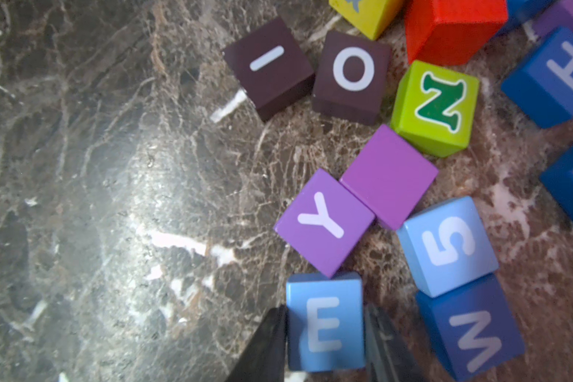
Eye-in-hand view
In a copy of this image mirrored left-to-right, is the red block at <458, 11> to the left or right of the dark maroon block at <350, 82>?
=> Left
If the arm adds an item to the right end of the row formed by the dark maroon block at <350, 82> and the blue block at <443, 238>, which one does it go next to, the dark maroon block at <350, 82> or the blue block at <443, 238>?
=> The blue block
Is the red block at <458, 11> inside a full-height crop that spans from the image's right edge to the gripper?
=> Yes
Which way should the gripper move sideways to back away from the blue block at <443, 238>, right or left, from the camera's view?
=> Left
